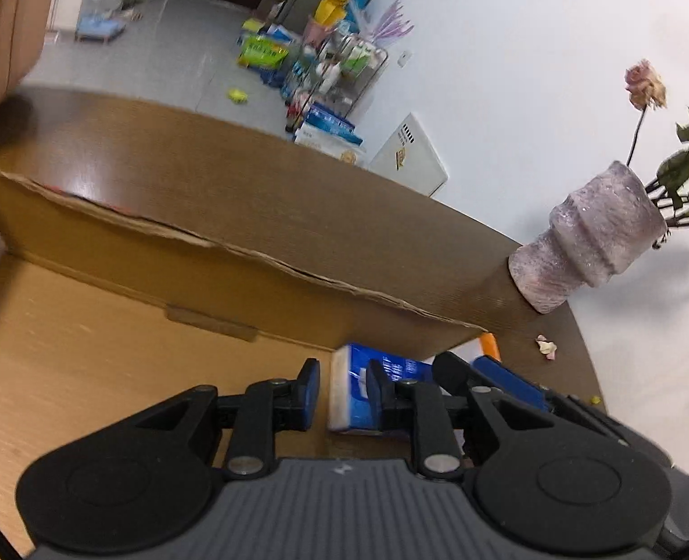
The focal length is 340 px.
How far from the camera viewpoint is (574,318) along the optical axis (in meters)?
0.534

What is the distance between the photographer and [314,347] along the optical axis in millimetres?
212

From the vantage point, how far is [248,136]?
30.6 centimetres

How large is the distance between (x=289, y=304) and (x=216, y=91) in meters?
2.002

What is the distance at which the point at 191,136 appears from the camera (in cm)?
26.5

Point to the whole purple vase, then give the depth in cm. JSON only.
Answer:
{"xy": [589, 241], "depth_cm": 34.4}

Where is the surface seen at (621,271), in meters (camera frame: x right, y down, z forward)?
(0.383, -0.013, 0.348)

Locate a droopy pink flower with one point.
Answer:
[646, 86]

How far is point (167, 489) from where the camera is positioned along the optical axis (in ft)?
0.151

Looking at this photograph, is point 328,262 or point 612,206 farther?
point 612,206

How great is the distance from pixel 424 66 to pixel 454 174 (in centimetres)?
61.9

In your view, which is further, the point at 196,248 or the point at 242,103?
the point at 242,103

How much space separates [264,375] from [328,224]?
154 mm

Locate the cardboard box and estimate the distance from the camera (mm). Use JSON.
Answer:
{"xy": [176, 263], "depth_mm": 146}

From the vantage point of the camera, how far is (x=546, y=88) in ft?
2.238

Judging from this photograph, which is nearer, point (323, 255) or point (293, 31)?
point (323, 255)

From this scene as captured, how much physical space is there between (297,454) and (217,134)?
0.279 m

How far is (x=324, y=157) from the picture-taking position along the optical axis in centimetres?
35.3

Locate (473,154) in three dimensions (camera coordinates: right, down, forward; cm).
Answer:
(38.2, -37.3, 90.1)

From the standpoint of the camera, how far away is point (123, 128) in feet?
0.743
